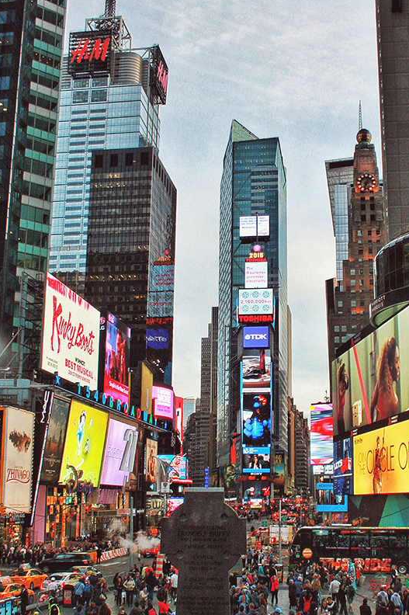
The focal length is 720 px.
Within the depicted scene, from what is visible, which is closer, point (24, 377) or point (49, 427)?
point (49, 427)

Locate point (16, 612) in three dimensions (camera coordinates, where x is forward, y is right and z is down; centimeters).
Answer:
(2482, -642, 1042)

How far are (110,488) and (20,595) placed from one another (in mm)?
48446

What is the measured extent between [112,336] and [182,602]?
61885mm

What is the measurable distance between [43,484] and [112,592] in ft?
76.6

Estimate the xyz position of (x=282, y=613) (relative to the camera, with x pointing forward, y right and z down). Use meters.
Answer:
(27.89, 3.05, 11.86)

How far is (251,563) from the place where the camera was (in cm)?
3851

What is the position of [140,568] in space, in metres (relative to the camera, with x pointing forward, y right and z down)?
(39.27, -3.46, 14.16)

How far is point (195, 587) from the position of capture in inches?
594

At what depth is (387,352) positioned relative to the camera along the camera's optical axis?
218 feet

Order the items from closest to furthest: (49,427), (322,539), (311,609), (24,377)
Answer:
1. (311,609)
2. (322,539)
3. (49,427)
4. (24,377)

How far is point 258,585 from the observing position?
2429cm

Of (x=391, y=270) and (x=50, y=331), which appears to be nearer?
(x=50, y=331)

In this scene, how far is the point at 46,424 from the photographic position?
54.0m

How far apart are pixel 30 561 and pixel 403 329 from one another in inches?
1434

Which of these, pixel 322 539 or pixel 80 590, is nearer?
pixel 80 590

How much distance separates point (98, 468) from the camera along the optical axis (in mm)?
66290

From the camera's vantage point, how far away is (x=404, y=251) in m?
70.4

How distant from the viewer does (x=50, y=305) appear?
57.1 meters

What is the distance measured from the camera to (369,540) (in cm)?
4182

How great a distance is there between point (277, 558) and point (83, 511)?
27645mm

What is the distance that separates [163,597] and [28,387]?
39.3m

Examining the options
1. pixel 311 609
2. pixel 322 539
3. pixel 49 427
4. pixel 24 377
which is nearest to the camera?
pixel 311 609
